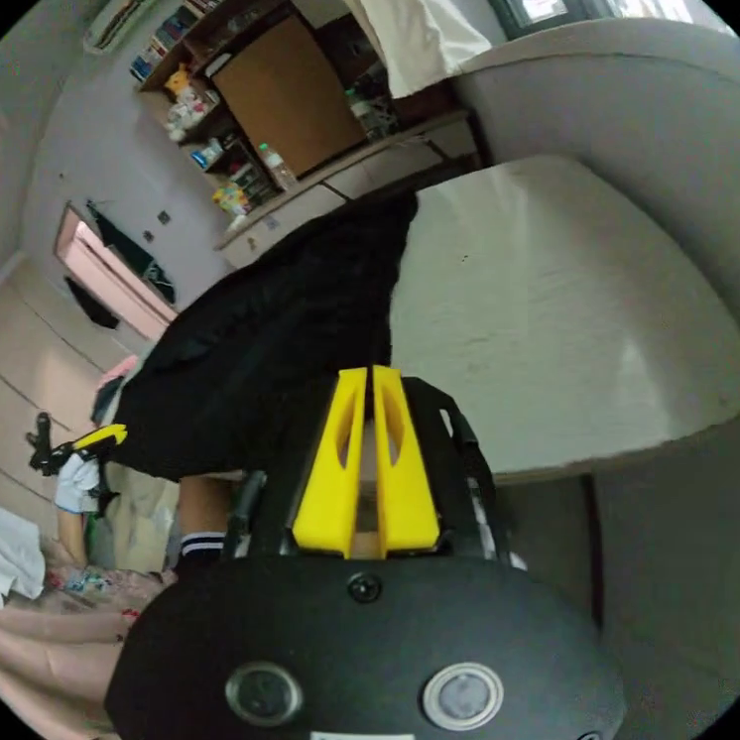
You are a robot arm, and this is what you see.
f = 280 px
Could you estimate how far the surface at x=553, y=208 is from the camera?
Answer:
About 24.7 centimetres from the camera.
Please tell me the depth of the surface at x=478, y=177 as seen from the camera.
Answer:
It's about 36.6 centimetres away.
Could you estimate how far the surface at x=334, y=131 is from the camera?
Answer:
It's about 107.0 centimetres away.
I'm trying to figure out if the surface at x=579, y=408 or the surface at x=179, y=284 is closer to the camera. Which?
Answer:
It looks like the surface at x=579, y=408 is nearer.
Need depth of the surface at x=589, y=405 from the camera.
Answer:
Approximately 13.8 centimetres.
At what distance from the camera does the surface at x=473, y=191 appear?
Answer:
Its depth is about 34.6 centimetres.
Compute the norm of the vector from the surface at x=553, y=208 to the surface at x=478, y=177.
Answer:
Looks like 17.6 centimetres.
